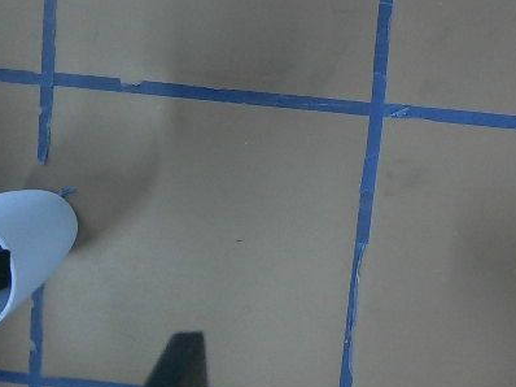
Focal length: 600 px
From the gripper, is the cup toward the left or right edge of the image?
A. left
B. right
A. left
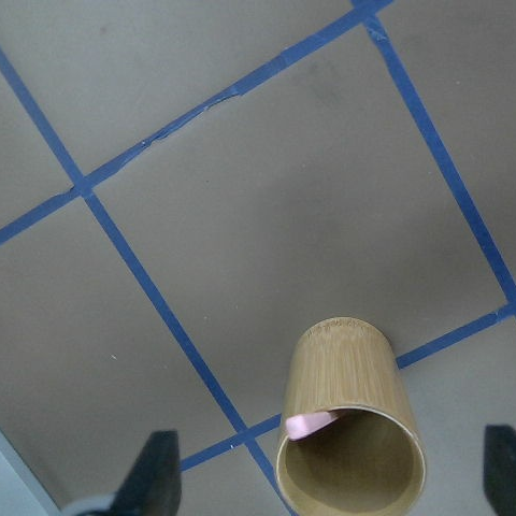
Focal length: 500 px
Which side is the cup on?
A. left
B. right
B. right
